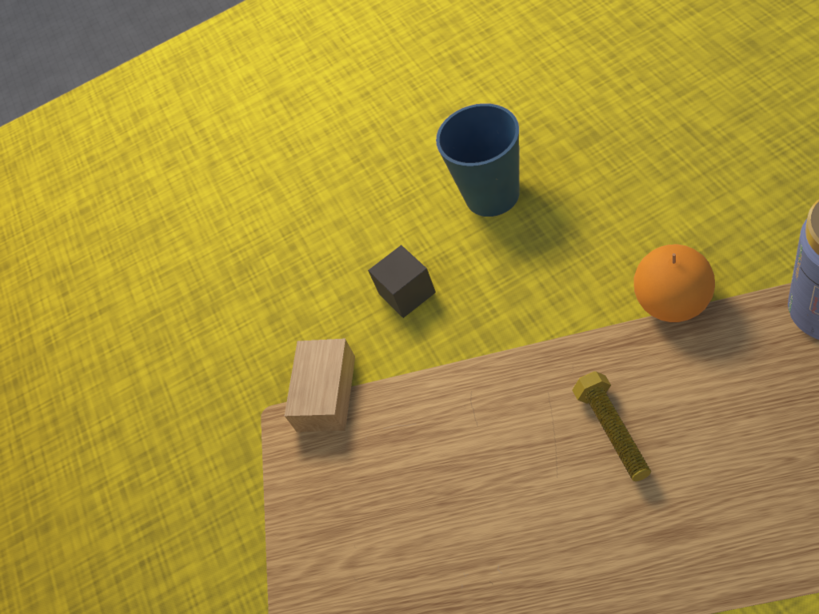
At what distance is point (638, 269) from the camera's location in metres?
0.730

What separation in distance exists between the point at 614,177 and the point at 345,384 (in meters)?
0.312

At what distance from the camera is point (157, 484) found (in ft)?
2.545

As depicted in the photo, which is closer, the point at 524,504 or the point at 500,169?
the point at 524,504

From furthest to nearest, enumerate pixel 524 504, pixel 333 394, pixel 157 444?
pixel 157 444
pixel 333 394
pixel 524 504

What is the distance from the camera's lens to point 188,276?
89.8 centimetres

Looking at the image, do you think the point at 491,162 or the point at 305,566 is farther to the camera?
the point at 491,162

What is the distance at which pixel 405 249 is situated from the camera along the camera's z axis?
804 mm

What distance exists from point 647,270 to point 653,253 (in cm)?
1.6

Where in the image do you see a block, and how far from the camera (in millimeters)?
[402,281], 786 millimeters

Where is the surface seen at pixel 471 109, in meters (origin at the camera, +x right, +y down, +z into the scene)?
(0.055, -0.175, 0.819)

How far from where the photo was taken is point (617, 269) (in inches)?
30.98

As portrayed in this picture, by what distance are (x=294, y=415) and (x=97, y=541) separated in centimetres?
19.5

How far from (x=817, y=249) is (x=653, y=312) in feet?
0.443

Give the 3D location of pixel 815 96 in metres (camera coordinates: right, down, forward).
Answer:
(0.370, -0.192, 0.840)

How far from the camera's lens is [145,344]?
33.97 inches

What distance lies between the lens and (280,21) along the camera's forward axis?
1.088m

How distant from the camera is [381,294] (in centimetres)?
82.4
